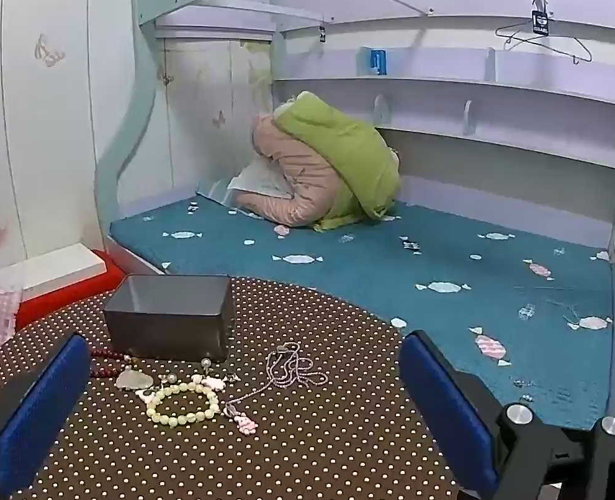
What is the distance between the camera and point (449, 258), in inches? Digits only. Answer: 52.6
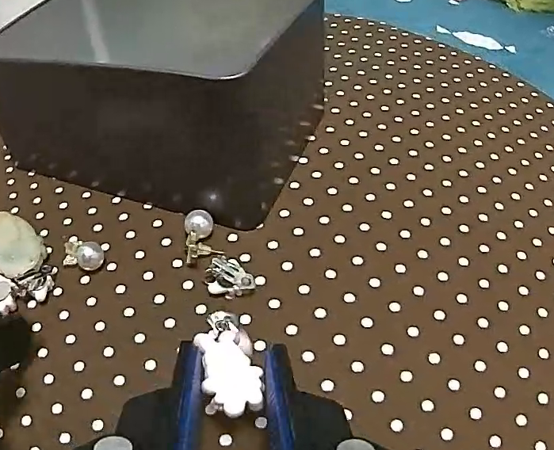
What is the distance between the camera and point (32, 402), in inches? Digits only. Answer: 5.7
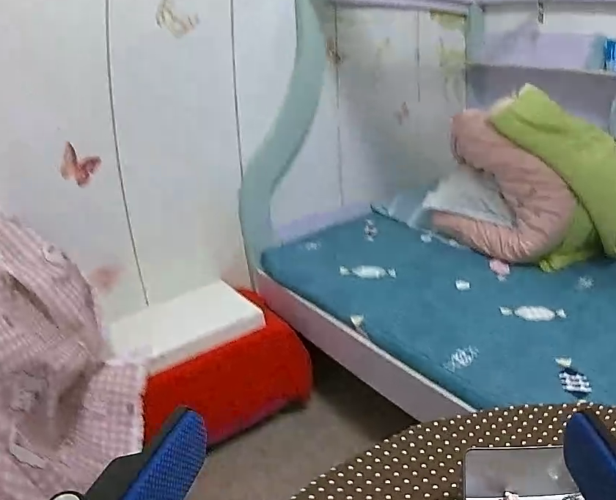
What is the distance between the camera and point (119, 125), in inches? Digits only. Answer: 48.1
